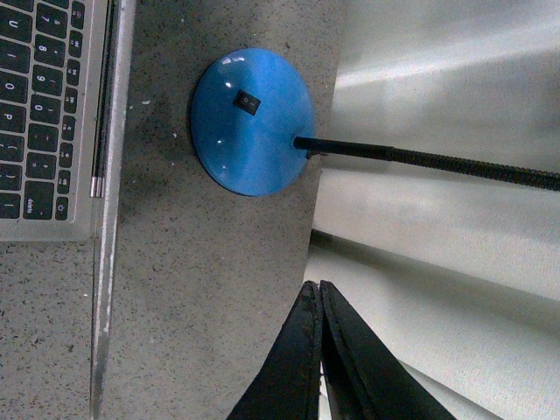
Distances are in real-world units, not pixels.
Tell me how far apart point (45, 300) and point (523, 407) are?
0.344 meters

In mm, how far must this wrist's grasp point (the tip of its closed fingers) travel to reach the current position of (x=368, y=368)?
37

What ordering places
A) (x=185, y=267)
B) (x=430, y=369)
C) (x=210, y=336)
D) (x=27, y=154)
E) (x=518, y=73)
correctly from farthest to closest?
(x=210, y=336) > (x=185, y=267) > (x=430, y=369) > (x=518, y=73) > (x=27, y=154)

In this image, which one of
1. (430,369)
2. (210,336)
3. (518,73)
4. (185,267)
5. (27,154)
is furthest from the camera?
(210,336)

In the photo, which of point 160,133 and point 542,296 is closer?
point 542,296

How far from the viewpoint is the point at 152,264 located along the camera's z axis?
306 mm

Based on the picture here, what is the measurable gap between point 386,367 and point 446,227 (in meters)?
0.250

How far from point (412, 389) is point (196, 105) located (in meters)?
0.283

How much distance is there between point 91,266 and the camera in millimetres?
274

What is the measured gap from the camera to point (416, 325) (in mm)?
303

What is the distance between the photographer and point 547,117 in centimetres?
25.5

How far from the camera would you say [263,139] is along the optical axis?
327mm

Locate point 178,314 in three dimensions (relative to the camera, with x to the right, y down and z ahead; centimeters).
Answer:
(-9.7, 9.5, 33.0)

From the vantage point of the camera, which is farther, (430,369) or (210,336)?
(210,336)

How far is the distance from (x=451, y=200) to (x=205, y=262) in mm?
230

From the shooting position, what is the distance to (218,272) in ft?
1.147

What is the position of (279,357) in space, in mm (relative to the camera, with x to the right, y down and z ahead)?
(0, 28, 68)

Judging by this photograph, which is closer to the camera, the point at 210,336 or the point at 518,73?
the point at 518,73

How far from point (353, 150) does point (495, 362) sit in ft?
0.624

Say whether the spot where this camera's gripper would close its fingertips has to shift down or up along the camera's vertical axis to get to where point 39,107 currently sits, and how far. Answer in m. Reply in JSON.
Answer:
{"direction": "up", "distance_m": 0.094}

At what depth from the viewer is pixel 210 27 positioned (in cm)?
30.2

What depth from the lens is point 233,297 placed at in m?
0.367

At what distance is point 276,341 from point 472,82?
295 millimetres

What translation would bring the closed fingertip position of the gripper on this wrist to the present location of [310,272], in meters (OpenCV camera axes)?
(0.028, 0.048, 0.323)

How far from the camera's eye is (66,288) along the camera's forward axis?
10.45 inches

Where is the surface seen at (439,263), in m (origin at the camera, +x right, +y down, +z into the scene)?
(0.139, 0.043, 0.302)

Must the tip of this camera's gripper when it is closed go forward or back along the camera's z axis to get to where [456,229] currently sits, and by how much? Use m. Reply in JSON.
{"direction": "forward", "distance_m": 0.179}
